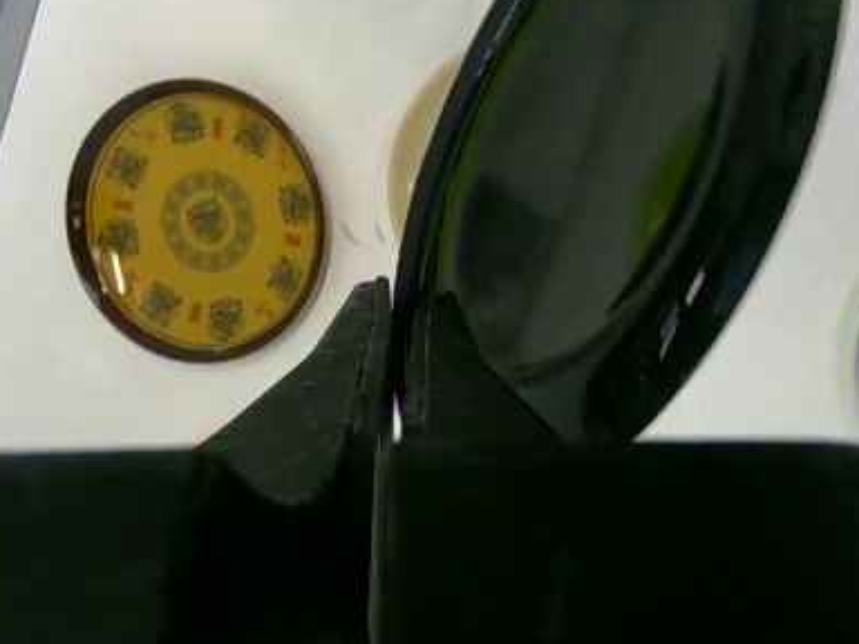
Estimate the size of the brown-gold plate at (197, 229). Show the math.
Actual size ~ 14.9 cm
Opposite edges: (196, 81), (196, 361)
Size in the image = 361 - 81 = 280 px
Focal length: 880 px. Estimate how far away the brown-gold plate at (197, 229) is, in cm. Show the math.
Distance from the camera = focal length * actual size / size in the image = 880 * 14.9 / 280 = 46.8 cm
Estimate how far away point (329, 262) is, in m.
0.46
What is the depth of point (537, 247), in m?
0.17
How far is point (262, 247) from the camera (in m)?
0.47
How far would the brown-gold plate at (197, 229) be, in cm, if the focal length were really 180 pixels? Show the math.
Distance from the camera = focal length * actual size / size in the image = 180 * 14.9 / 280 = 9.6 cm
